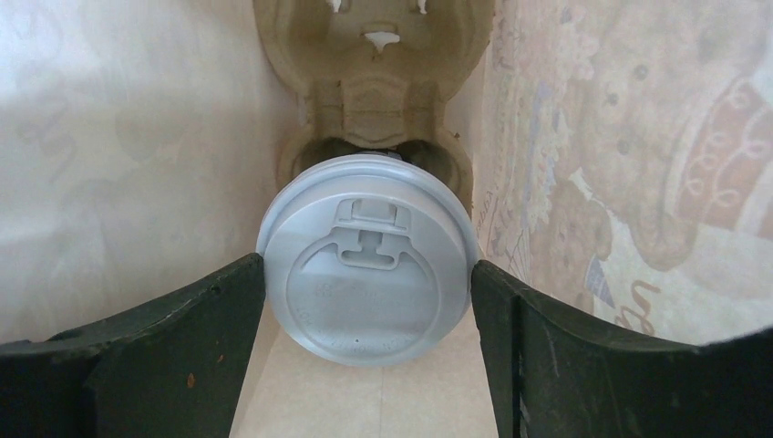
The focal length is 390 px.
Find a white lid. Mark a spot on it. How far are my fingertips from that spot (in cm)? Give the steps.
Where the fingertips would meet: at (366, 264), depth ≈ 14.9 cm
White lid: at (368, 244), depth ≈ 14.3 cm
Forward = object depth − fingertip depth = 14.3 − 14.9 = -0.6 cm
Right of the fingertips ≈ 0.1 cm
Down from the fingertips ≈ -0.8 cm
Distance = √(forward² + right² + down²) = √((-0.6)² + 0.1² + (-0.8)²) = 1.0 cm
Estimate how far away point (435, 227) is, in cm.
13.7
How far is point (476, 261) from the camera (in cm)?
14.5
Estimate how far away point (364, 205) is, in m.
0.136
